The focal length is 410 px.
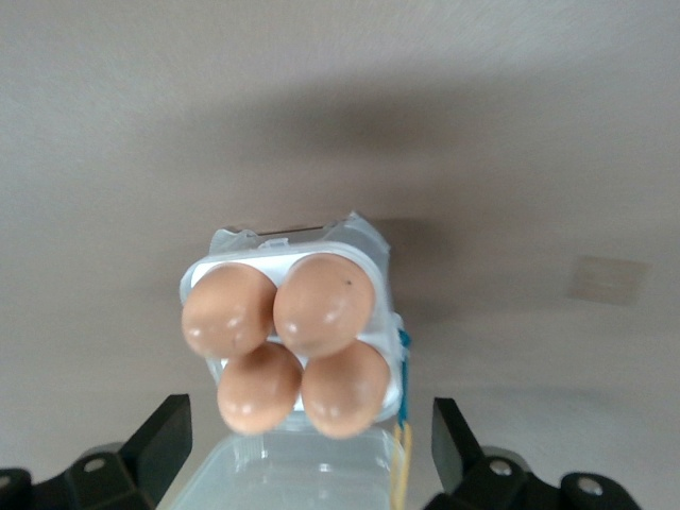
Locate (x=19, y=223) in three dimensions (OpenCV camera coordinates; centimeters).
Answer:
(-20.4, -2.1, 25.8)

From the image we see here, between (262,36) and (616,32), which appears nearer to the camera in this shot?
(616,32)

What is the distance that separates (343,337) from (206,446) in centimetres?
22.3

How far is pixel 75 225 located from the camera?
249mm

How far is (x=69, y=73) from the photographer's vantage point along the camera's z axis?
0.208m

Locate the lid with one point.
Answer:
[298, 473]

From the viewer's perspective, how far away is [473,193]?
191 millimetres

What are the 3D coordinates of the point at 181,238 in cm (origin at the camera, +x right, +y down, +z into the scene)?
(-9.3, -1.0, 23.6)

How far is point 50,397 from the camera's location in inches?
12.95

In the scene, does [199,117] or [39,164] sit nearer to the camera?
[199,117]

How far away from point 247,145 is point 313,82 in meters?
0.046

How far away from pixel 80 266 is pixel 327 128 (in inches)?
7.41

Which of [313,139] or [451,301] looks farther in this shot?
[451,301]

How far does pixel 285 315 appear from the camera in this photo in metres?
0.152

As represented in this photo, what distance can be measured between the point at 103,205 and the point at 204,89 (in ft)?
0.322

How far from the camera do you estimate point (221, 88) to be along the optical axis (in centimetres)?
19.5

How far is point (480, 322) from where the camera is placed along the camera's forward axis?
21.8cm

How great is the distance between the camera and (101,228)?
24.6cm
